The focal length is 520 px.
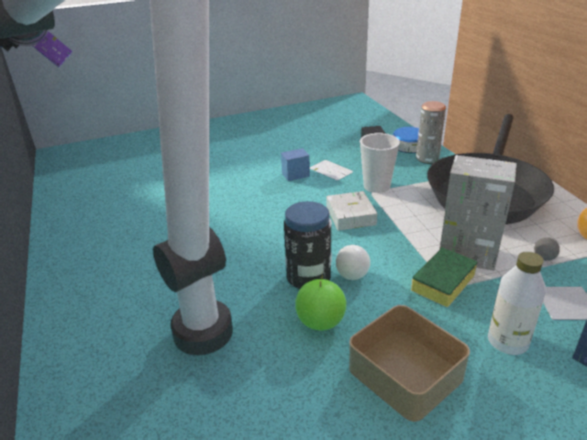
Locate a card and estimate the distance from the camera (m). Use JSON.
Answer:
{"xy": [331, 170], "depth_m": 1.183}

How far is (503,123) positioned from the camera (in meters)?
1.201

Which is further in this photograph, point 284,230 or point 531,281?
point 284,230

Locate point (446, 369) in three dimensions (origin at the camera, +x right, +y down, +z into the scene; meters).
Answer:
(0.205, 0.201, 0.694)

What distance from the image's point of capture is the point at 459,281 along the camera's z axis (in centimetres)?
79.8

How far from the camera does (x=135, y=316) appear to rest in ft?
2.643

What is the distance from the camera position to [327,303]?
728mm

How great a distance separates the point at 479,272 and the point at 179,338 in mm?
494

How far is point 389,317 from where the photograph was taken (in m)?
0.730

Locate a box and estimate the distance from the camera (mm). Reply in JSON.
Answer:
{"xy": [351, 211], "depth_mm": 986}

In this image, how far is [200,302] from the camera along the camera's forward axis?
2.303 ft

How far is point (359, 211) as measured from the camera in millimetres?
985

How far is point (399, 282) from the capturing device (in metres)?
0.850

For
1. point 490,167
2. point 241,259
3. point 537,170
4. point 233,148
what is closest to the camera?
point 490,167

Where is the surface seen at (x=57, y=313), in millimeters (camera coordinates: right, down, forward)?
(-373, 147, 819)

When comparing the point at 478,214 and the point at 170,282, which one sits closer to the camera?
the point at 170,282

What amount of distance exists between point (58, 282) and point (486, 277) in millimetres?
717

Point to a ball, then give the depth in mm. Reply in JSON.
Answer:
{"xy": [352, 262], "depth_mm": 825}

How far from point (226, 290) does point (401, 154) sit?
0.600 metres

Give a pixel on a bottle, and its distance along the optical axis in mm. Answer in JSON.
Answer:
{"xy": [518, 305], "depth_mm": 670}

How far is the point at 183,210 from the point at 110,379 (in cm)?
28.1
